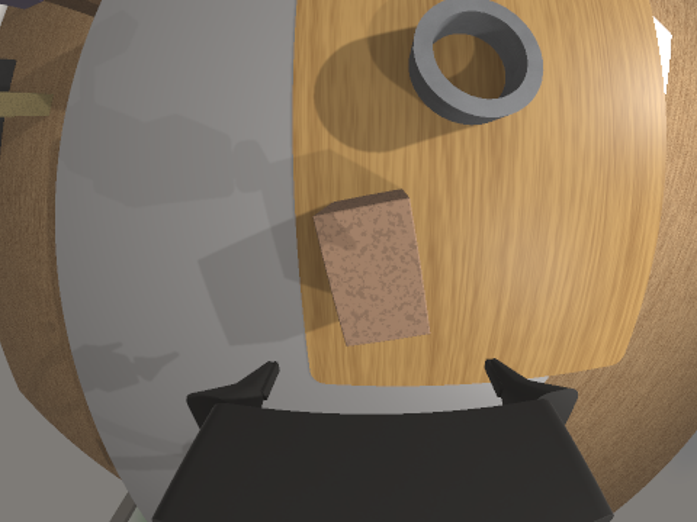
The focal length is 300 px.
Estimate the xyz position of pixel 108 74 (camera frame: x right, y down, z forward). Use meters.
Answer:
(-0.308, -0.230, 0.248)

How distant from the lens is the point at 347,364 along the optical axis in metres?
0.321

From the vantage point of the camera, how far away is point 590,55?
18.8 centimetres

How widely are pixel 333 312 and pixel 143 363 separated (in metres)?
0.322

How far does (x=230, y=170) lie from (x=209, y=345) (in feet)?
0.688

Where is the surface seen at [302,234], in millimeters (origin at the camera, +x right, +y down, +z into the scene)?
(-43, -25, 282)

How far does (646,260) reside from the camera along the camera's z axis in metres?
0.242

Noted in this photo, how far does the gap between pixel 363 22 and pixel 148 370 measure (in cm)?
51.7

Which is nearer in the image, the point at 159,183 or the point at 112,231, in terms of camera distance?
the point at 159,183

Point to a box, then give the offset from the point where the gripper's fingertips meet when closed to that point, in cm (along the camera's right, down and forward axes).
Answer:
[373, 267], offset (0.2, -4.3, 7.2)

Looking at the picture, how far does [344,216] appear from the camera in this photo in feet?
0.625

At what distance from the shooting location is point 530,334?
0.287 metres

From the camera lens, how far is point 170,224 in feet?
0.972

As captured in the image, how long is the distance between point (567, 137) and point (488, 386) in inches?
11.43

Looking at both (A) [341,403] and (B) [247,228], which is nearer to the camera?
(B) [247,228]

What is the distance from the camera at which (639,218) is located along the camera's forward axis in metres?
0.230

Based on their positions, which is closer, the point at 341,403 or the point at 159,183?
the point at 159,183

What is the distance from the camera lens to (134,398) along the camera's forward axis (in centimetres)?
40.7
